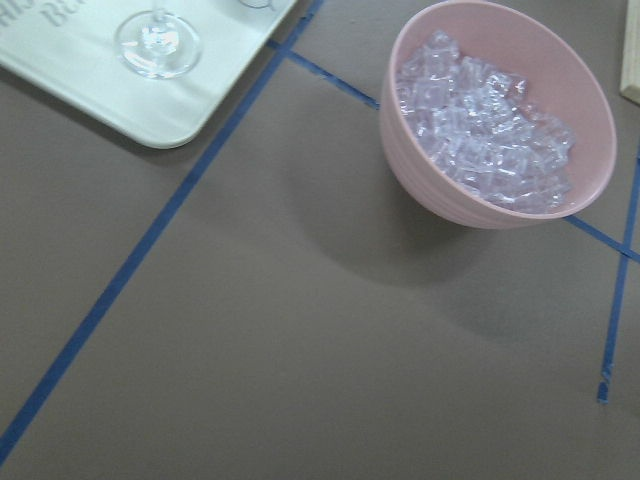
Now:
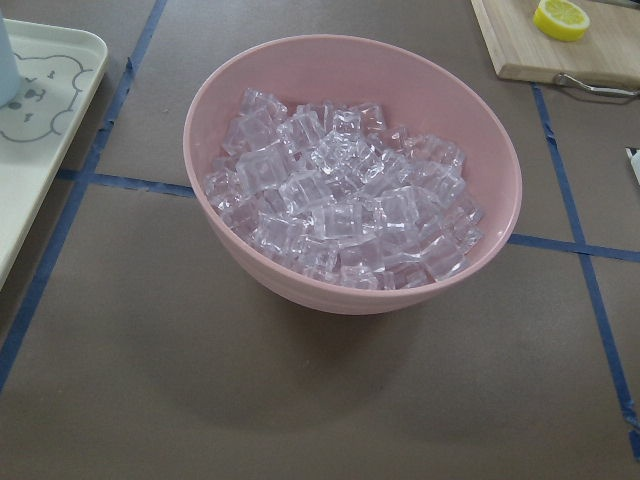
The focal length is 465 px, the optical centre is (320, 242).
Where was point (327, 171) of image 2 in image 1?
[471, 114]
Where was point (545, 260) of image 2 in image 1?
[594, 247]
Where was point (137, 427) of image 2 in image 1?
[281, 235]
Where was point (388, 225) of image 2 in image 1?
[499, 169]
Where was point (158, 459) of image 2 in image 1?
[290, 260]
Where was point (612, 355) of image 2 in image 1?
[612, 330]
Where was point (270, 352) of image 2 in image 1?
[378, 226]
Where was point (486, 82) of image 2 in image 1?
[610, 93]
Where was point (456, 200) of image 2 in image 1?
[555, 171]
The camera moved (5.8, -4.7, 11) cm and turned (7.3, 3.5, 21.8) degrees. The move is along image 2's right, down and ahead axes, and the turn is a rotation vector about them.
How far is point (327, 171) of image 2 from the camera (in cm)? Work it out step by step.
Match in image 1: (471, 114)
Lens distortion: small
Corrected for the turn = (471, 114) rotated by (-7.3, -3.5, -21.8) degrees = (392, 137)
Shift in x = 392 - 327 = 65 px
Pixels from centre = 392 - 320 = 72 px
Depth = (focal length × move right - pixels from centre × move ahead) / shift = (465 × 5.8 - 72 × 11) / 65 = (2697 - 792) / 65 = 1905 / 65 = 29.3 cm
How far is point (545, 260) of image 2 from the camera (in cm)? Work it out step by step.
Match in image 1: (594, 247)
Lens distortion: small
Corrected for the turn = (594, 247) rotated by (-7.3, -3.5, -21.8) degrees = (551, 210)
Shift in y = 210 - 260 = -50 px
Pixels from centre = 210 - 242 = -32 px
Depth = (focal length × move down - pixels from centre × move ahead) / shift = (465 × (-4.7) - (-32) × 11) / (-50) = (-2185.5 - (-352)) / (-50) = -1833.5 / (-50) = 36.7 cm
